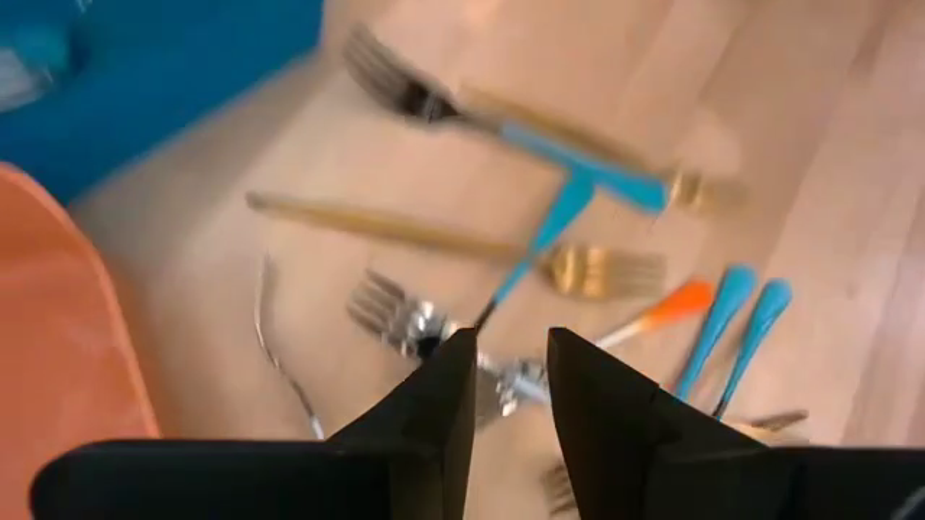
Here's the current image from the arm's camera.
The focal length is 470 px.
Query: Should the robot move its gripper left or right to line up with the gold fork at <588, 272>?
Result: right
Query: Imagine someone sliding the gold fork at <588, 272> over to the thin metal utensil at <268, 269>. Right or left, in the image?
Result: left
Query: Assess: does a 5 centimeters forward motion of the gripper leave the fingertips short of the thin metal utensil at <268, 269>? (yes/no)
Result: yes
